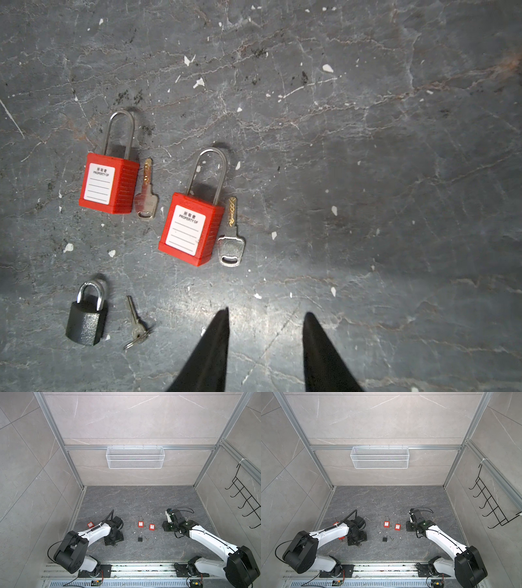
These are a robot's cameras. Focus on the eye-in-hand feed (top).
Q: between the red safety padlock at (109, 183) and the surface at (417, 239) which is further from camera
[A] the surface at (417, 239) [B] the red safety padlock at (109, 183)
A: [B] the red safety padlock at (109, 183)
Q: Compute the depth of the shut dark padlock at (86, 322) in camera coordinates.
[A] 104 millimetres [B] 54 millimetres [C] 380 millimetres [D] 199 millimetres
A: [D] 199 millimetres
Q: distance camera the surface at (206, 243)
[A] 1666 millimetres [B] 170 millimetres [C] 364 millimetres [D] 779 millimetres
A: [B] 170 millimetres
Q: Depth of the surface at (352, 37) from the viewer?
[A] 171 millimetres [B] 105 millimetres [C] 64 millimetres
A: [A] 171 millimetres
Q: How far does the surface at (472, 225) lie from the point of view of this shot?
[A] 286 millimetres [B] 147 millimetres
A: [B] 147 millimetres
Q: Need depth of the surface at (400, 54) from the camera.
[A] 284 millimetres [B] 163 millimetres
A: [B] 163 millimetres
